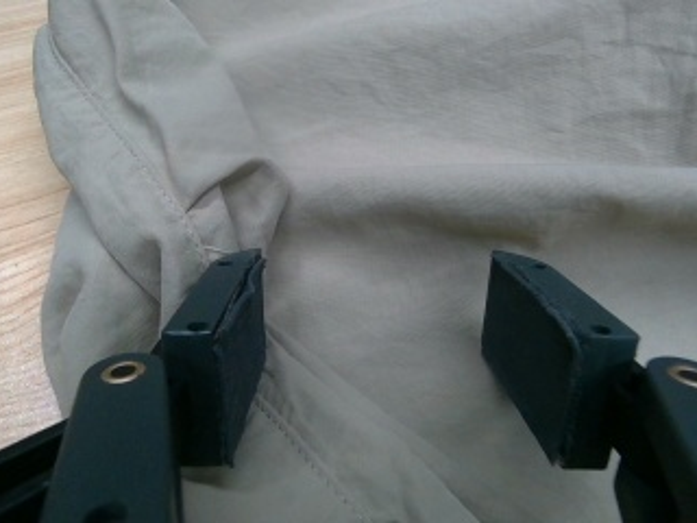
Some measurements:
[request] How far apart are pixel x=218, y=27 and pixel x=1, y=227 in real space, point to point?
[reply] Approximately 0.091 metres.
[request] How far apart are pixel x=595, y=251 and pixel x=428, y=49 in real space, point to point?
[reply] Approximately 0.074 metres.
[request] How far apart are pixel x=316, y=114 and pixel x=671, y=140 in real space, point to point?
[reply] Approximately 0.096 metres.
